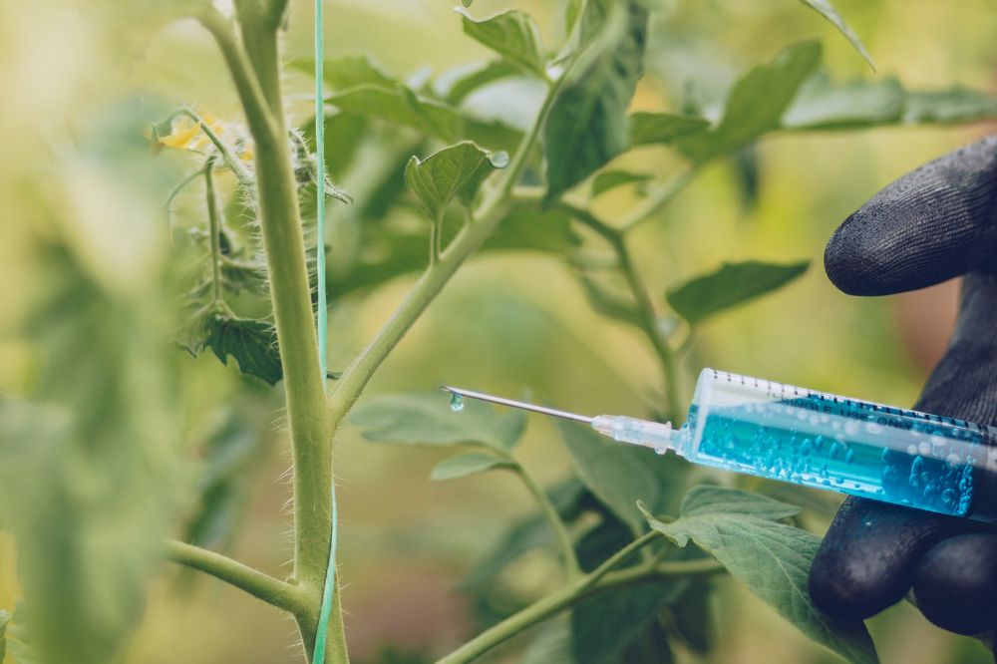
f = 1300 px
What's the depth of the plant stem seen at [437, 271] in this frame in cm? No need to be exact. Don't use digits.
Thirty-two centimetres
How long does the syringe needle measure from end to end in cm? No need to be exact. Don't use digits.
Four centimetres
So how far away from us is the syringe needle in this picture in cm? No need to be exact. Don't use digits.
Thirty-two centimetres
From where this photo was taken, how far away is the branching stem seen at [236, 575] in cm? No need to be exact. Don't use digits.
Twenty-eight centimetres
